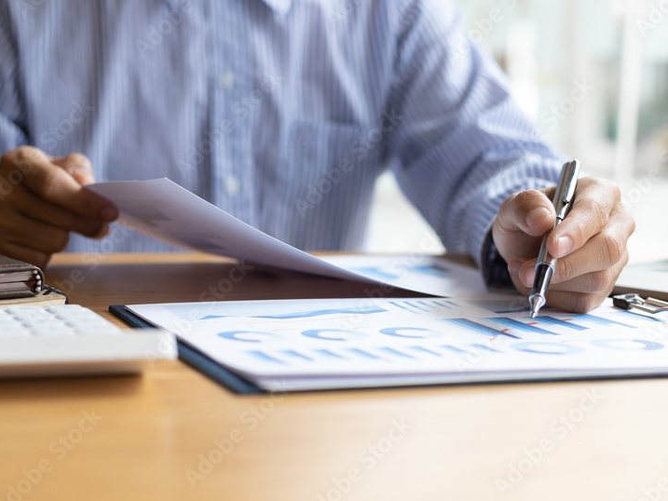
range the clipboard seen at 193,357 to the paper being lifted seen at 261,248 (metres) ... 0.190
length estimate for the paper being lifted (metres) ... 0.308
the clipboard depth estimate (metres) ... 0.664
